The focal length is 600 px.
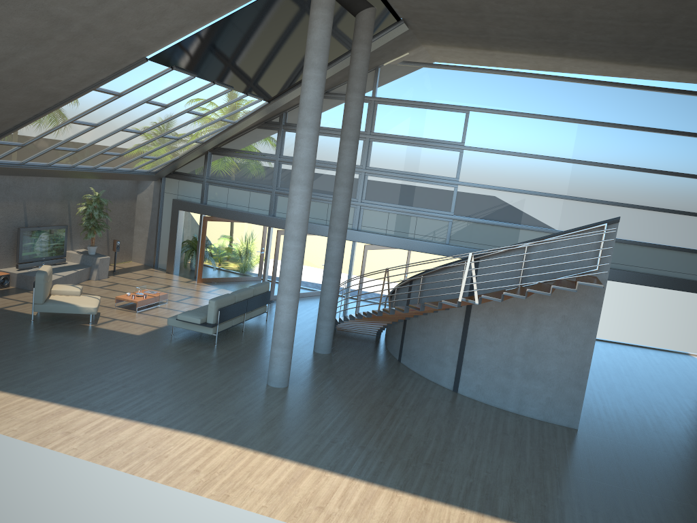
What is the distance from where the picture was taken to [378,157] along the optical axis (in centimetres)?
1584

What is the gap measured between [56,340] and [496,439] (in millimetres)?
8054

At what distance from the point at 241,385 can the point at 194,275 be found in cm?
913

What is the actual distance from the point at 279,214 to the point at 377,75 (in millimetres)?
4584

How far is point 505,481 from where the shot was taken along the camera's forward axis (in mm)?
8081

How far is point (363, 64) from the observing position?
11701 mm

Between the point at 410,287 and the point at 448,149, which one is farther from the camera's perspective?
the point at 448,149

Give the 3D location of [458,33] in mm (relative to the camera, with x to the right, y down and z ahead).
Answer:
(2455, -5085, 13482)

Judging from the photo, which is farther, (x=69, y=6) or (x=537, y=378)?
(x=537, y=378)

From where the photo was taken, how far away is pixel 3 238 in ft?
48.0

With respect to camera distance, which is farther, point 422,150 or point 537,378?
point 422,150

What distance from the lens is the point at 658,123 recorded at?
1457 centimetres

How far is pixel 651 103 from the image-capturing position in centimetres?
1453

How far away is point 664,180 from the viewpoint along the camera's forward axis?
14692 mm

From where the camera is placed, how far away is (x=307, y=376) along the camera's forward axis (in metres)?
11.1

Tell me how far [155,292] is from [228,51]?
251 inches

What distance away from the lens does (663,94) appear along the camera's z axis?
1447 centimetres

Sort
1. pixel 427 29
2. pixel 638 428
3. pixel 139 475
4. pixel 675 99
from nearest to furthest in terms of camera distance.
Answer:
pixel 139 475 → pixel 638 428 → pixel 427 29 → pixel 675 99

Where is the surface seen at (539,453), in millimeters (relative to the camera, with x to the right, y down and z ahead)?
(2878, 2888, 9097)

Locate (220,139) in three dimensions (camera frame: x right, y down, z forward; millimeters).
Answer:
(-3533, -3363, 16709)

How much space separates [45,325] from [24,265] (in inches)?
145

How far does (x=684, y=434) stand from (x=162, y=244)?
48.7ft

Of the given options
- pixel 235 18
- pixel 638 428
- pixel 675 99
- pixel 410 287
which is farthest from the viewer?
pixel 675 99
